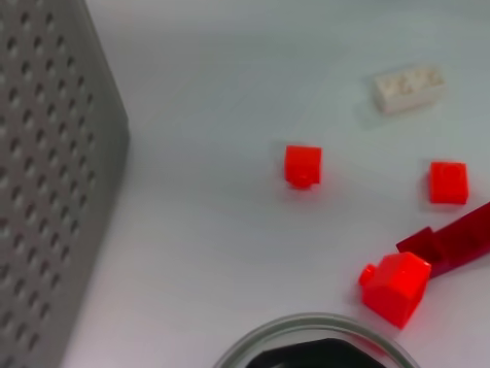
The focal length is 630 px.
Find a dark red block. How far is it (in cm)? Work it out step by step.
Pixel: (463, 236)
Endpoints: (452, 222), (469, 262)
Size in the image = √((469 - 452)² + (262 - 222)²) = 43 px
Real size ≈ 1.7 cm
Depth = focal length × real size / size in the image = 630 × 1.7 / 43 = 24.9 cm
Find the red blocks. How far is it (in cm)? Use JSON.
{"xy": [396, 287], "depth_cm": 22.1}
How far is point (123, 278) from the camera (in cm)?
25.5
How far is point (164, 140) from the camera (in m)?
0.295
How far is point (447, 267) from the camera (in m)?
0.251
